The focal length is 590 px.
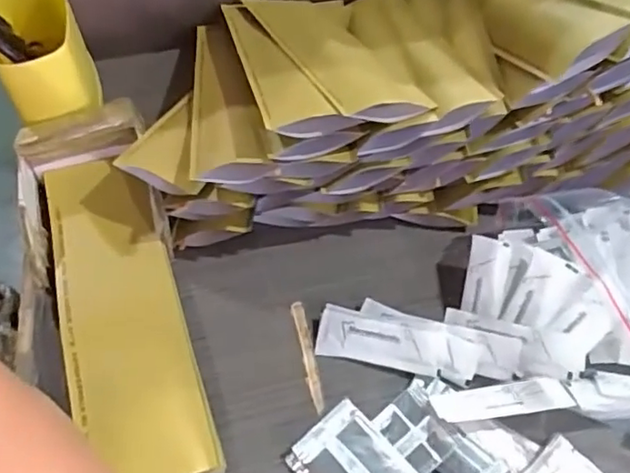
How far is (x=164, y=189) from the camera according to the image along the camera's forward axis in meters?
0.460

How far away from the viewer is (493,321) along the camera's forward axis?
436 mm

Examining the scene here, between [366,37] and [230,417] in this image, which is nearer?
[230,417]

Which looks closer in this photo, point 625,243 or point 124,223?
point 625,243

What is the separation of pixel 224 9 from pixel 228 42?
56mm

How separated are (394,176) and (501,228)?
104 mm

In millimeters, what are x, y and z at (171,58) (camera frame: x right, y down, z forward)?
(-163, -202, 655)

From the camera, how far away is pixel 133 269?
1.515 feet

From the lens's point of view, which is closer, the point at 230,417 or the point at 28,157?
the point at 230,417

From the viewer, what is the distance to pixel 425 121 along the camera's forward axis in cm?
42.7

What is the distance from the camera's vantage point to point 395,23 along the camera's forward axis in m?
0.578

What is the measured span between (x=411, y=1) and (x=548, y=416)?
0.407m

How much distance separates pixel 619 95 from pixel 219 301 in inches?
13.78

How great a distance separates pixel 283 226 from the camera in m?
0.507

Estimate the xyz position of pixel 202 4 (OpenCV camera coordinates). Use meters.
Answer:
(-0.122, -0.252, 0.619)

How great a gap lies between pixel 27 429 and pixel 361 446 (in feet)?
0.673

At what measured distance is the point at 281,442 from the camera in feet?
1.352

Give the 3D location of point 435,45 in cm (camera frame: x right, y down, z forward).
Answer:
(11.2, -17.9, 53.1)

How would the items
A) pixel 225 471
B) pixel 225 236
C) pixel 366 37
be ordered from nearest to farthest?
pixel 225 471
pixel 225 236
pixel 366 37

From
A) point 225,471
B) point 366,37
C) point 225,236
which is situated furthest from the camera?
point 366,37

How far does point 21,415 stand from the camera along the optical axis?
0.276 m

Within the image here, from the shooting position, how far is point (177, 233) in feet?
1.623

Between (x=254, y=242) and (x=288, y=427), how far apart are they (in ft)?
0.509
